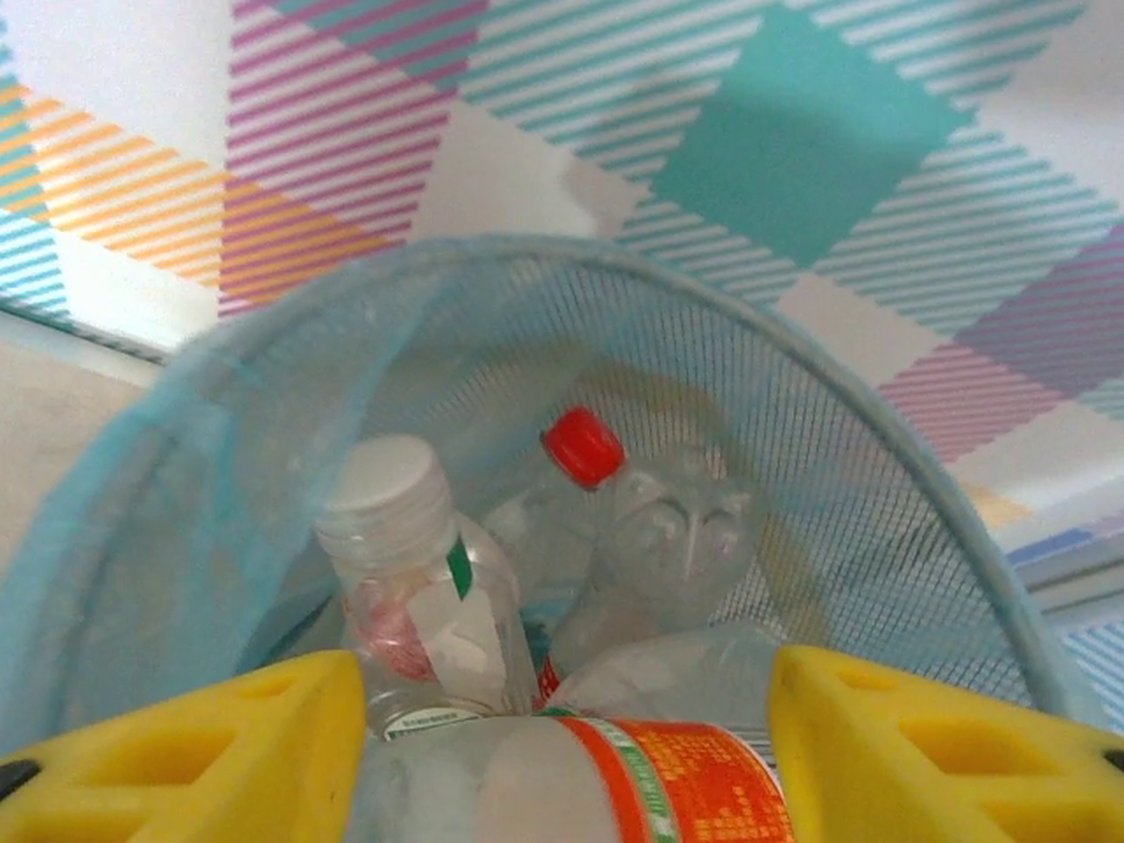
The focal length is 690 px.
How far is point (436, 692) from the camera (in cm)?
20.7
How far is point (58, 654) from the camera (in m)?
0.113
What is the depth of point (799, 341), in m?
0.242
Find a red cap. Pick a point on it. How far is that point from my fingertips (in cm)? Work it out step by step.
Where the fingertips would meet: at (564, 684), depth: about 9.3 cm
Red cap: at (583, 446), depth: about 26.6 cm
Ahead = object depth - fingertip depth = 26.6 - 9.3 = 17.3 cm
Right of the fingertips: about 1.0 cm
Down from the fingertips: about -2.6 cm
Straight-line distance = sqrt(ahead^2 + right^2 + down^2) = sqrt(17.3^2 + 1.0^2 + (-2.6)^2) = 17.5 cm
